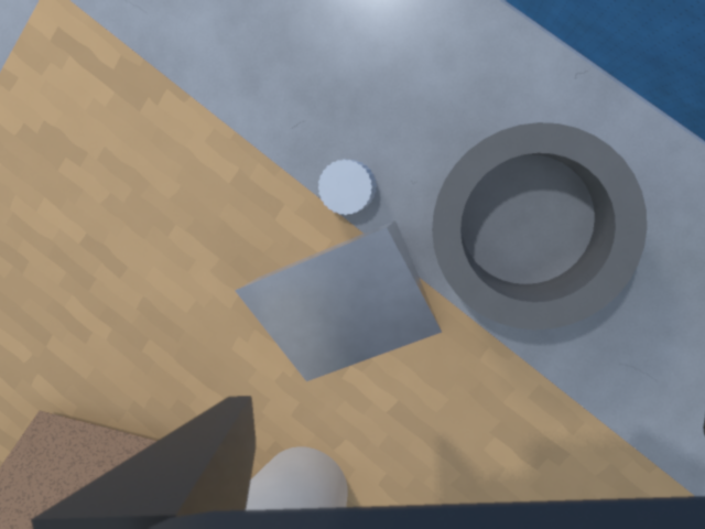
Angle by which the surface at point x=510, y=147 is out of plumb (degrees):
90
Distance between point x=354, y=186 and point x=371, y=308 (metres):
0.072
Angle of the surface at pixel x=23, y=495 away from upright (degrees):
37
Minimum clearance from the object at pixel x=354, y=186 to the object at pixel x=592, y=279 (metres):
0.038
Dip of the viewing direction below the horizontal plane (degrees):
76
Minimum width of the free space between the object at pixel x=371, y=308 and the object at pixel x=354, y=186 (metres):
0.014
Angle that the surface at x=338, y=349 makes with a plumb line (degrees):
60
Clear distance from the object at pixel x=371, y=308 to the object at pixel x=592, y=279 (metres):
0.019
